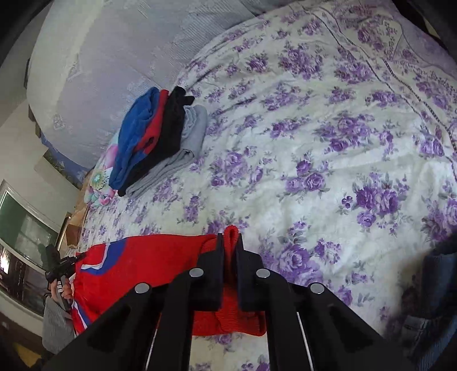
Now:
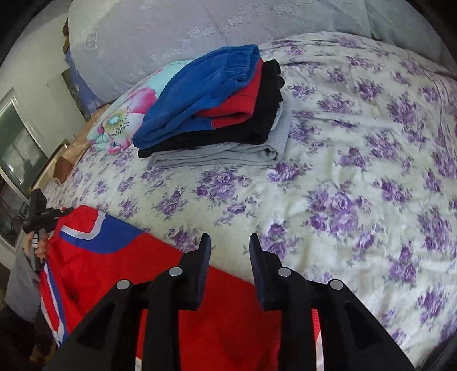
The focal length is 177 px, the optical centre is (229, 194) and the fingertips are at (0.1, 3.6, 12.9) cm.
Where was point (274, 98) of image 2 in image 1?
[173, 117]
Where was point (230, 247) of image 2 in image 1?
[169, 222]
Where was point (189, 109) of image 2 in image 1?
[127, 150]
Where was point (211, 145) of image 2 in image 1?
[155, 167]
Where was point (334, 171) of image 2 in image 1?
[229, 141]
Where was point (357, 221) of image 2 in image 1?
[247, 165]
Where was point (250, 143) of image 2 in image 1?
[174, 154]
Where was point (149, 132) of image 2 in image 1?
[116, 176]
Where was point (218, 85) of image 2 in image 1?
[135, 128]
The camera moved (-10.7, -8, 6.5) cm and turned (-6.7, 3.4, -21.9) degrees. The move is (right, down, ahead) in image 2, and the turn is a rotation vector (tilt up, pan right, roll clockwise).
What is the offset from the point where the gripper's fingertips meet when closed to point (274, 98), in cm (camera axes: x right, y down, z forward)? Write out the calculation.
Same point in image 1: (173, 117)
Lens distortion: too large to triangulate
Estimated depth ≈ 19.2 cm
Right of the camera ≈ 5.6 cm
Down from the camera ≈ -12.0 cm
Offset = (right, down, depth) − fingertips = (5.6, -12.0, 19.2) − (0.1, 3.6, 12.9) = (5.5, -15.6, 6.3) cm
Would closing now pinch that exact spot? no
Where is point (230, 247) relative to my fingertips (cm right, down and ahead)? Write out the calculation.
Same point in image 1: (169, 222)
Lens distortion: small
Without the rotation = (169, 222) rotated by (6.7, -3.4, 21.9) degrees = (155, 175)
Disparity in x = 155 − 230 = -75 px
Pixels from centre = 155 − 229 = -74 px
Depth = (focal length × move right − pixels from centre × move ahead) ÷ disparity = (177 × (-10.7) − (-74) × 6.5) ÷ (-75) = (-1893.9 − (-481)) ÷ (-75) = -1412.9 ÷ (-75) = 18.8 cm
Right of the camera = (x − centre x) × depth ÷ focal length = (230 − 229) × 18.8 ÷ 177 = 0.1 cm
Down from the camera = (y − centre y) × depth ÷ focal length = (247 − 194) × 18.8 ÷ 177 = 5.6 cm
Offset = (right, down, depth) − fingertips = (0.1, 5.6, 18.8) − (0.1, 3.6, 12.9) = (0.0, 2.0, 5.9) cm
Would closing now pinch that exact spot? no
